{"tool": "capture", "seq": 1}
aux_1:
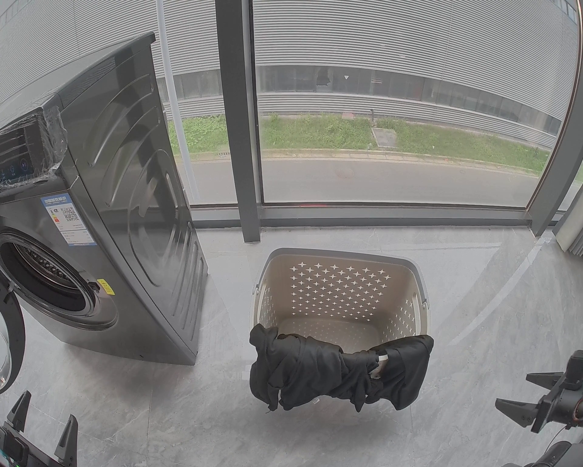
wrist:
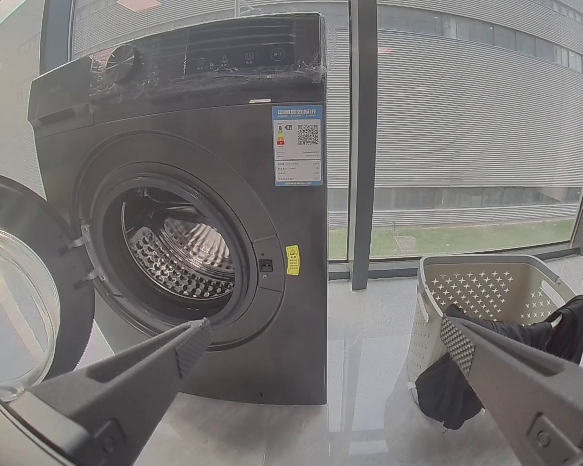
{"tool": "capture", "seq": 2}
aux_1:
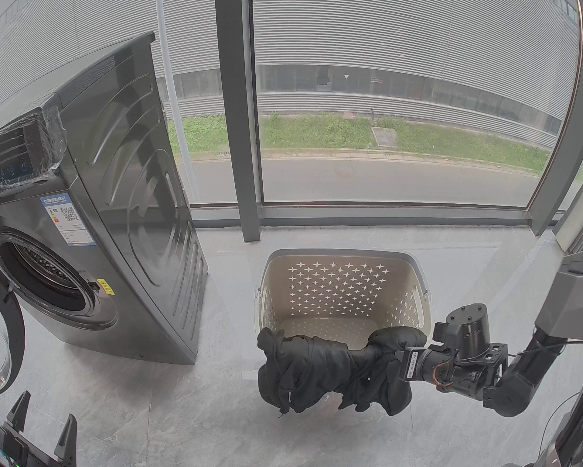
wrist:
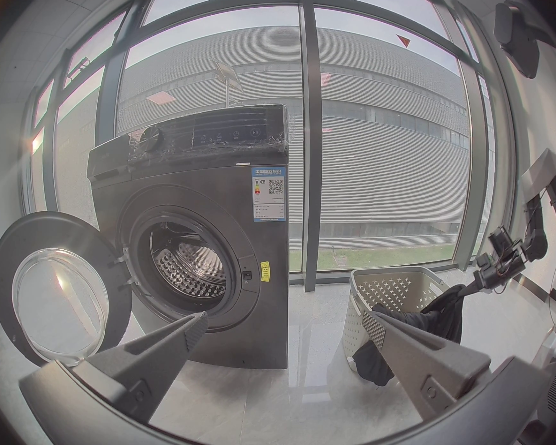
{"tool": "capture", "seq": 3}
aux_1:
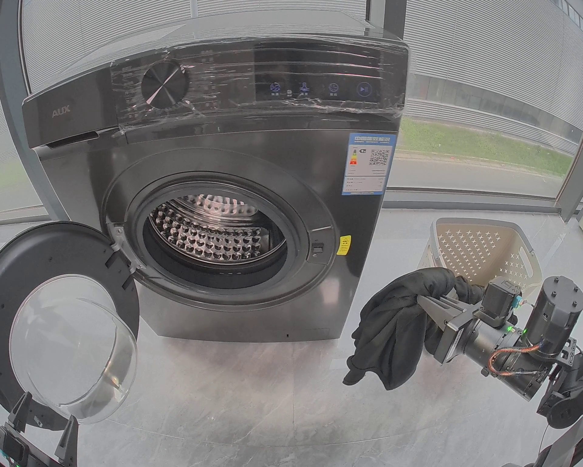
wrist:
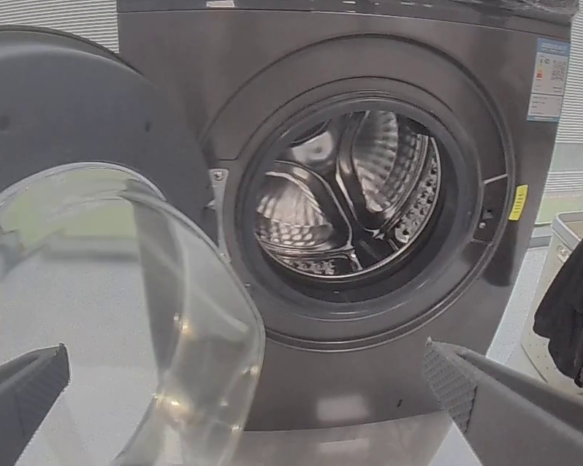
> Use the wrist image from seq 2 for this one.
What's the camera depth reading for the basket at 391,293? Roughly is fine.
60 centimeters.
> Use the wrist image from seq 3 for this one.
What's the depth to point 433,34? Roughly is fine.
39 centimeters.
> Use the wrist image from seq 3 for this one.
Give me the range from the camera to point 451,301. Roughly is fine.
60 centimeters.
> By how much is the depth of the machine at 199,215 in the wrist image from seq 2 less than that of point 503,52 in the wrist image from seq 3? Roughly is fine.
6 centimeters.
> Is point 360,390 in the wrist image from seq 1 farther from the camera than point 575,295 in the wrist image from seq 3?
Yes.
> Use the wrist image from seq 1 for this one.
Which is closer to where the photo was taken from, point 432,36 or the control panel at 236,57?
The control panel at 236,57.
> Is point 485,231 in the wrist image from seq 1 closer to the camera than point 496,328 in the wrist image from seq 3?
No.
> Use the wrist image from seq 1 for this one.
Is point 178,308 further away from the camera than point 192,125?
Yes.
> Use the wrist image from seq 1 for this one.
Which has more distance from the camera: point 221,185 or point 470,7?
Point 470,7.
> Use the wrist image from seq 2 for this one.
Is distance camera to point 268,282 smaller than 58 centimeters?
Yes.
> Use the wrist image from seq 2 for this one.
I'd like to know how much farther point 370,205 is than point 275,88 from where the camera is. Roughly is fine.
17 centimeters.
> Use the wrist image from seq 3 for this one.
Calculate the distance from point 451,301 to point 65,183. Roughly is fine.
58 centimeters.
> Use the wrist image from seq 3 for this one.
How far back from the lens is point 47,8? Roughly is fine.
82 centimeters.
